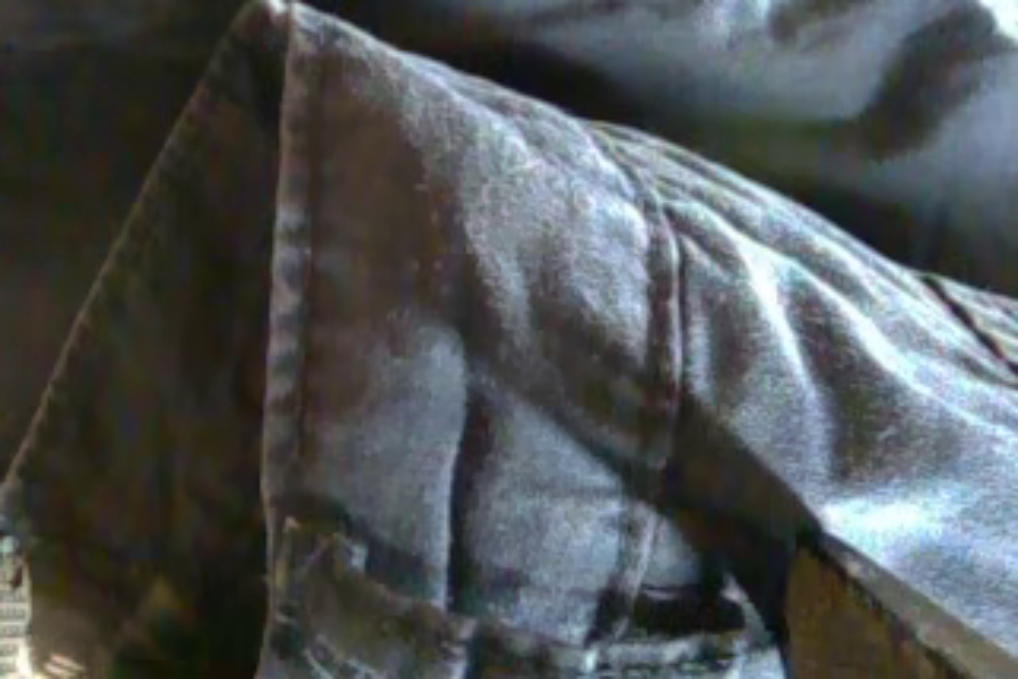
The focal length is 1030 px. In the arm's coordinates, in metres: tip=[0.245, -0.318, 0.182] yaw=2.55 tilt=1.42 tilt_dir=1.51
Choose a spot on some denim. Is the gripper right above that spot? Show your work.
Denim: pixel (407, 322)
Spot straight below the gripper: (404, 583)
Gap right in the picture: about 0.022 m
Gap up in the picture: about -0.007 m (as if seen from straight overhead; perspective puts the point's pixel above the landing spot)
Picture right, in the arm's axes = (cos(yaw), sin(yaw)) = (cos(2.55), sin(2.55)) = (-0.830, 0.558)
Picture up, in the arm's axes = (-sin(yaw), cos(yaw)) = (-0.558, -0.830)
Move = gap right * picture right + gap up * picture up = 0.022 * (-0.830, 0.558) + (-0.007) * (-0.558, -0.830) = (-0.014, 0.018) m
New position = tip + move = (0.245, -0.318) + (-0.014, 0.018) = (0.231, -0.300) m
Distance to move = sqrt((-0.014)^2 + 0.018^2) = 0.023 m
Lined up (within 0.02 m)? 0.023 >= 0.02, so no
